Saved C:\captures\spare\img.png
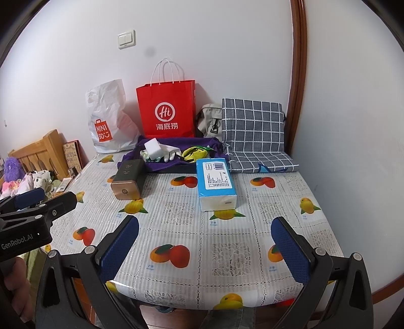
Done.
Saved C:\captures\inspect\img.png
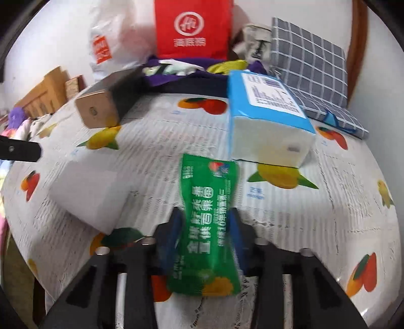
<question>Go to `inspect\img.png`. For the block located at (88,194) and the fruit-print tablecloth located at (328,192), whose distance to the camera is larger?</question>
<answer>The fruit-print tablecloth is further.</answer>
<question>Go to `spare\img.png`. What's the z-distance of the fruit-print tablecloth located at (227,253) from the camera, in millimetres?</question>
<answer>It's 289 mm away.</answer>
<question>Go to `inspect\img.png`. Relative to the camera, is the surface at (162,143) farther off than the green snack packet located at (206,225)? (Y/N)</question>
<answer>Y</answer>
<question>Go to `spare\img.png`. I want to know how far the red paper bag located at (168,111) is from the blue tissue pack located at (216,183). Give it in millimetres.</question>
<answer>approx 393 mm</answer>
